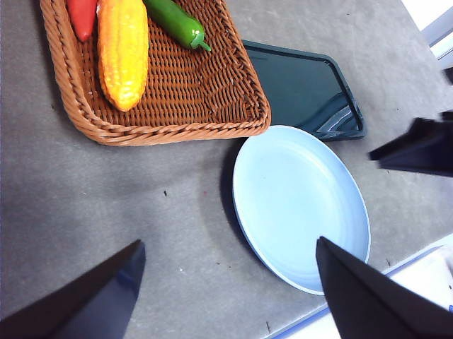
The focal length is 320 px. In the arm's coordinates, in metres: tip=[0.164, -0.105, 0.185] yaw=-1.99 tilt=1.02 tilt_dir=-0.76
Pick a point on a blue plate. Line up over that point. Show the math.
Blue plate: at (296, 193)
Going straight down, the gripper lands at: (127, 314)
Offset right in the image ~ 0.181 m
Offset up in the image ~ 0.151 m
Image right, in the arm's axes = (cos(yaw), sin(yaw)) = (cos(-1.99), sin(-1.99)) = (-0.407, -0.913)
Image up, in the arm's axes = (-sin(yaw), cos(yaw)) = (0.913, -0.407)
Move = offset right * image right + offset up * image up = 0.181 * (-0.407, -0.913) + 0.151 * (0.913, -0.407) = (0.064, -0.227) m
New position = tip + move = (0.164, -0.105) + (0.064, -0.227) = (0.228, -0.332) m
Distance to move = sqrt(0.064**2 + (-0.227)**2) = 0.236 m
Lined up already (within 0.02 m)? 0.236 >= 0.02, so no
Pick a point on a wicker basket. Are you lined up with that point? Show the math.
Wicker basket: at (202, 94)
Going straight down, the gripper lands at: (127, 314)
Offset right in the image ~ 0.040 m
Offset up in the image ~ 0.238 m
Image right, in the arm's axes = (cos(yaw), sin(yaw)) = (cos(-1.99), sin(-1.99)) = (-0.407, -0.913)
Image up, in the arm's axes = (-sin(yaw), cos(yaw)) = (0.913, -0.407)
Move = offset right * image right + offset up * image up = 0.040 * (-0.407, -0.913) + 0.238 * (0.913, -0.407) = (0.201, -0.133) m
New position = tip + move = (0.164, -0.105) + (0.201, -0.133) = (0.365, -0.238) m
Distance to move = sqrt(0.201**2 + (-0.133)**2) = 0.241 m
Lined up (within 0.02 m)? 0.241 >= 0.02, so no
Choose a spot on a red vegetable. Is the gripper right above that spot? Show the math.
Red vegetable: at (85, 13)
Going straight down, the gripper lands at: (127, 314)
Offset right in the image ~ -0.095 m
Offset up in the image ~ 0.251 m
Image right, in the arm's axes = (cos(yaw), sin(yaw)) = (cos(-1.99), sin(-1.99)) = (-0.407, -0.913)
Image up, in the arm's axes = (-sin(yaw), cos(yaw)) = (0.913, -0.407)
Move = offset right * image right + offset up * image up = -0.095 * (-0.407, -0.913) + 0.251 * (0.913, -0.407) = (0.268, -0.015) m
New position = tip + move = (0.164, -0.105) + (0.268, -0.015) = (0.432, -0.120) m
Distance to move = sqrt(0.268**2 + (-0.015)**2) = 0.268 m
Lined up (within 0.02 m)? 0.268 >= 0.02, so no
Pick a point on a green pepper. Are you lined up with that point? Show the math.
Green pepper: at (185, 28)
Going straight down, the gripper lands at: (127, 314)
Offset right in the image ~ 0.000 m
Offset up in the image ~ 0.288 m
Image right, in the arm's axes = (cos(yaw), sin(yaw)) = (cos(-1.99), sin(-1.99)) = (-0.407, -0.913)
Image up, in the arm's axes = (-sin(yaw), cos(yaw)) = (0.913, -0.407)
Move = offset right * image right + offset up * image up = 0.000 * (-0.407, -0.913) + 0.288 * (0.913, -0.407) = (0.263, -0.117) m
New position = tip + move = (0.164, -0.105) + (0.263, -0.117) = (0.427, -0.222) m
Distance to move = sqrt(0.263**2 + (-0.117)**2) = 0.288 m
Lined up (within 0.02 m)? 0.288 >= 0.02, so no
